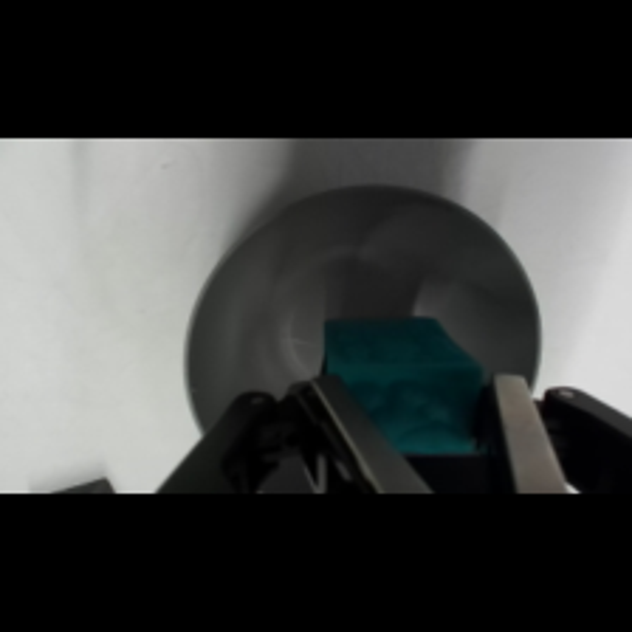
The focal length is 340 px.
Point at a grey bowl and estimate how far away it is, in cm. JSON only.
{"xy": [260, 317], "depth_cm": 21.0}
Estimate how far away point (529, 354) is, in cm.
17.7
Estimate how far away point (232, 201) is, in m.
0.199
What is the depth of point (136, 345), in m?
0.217
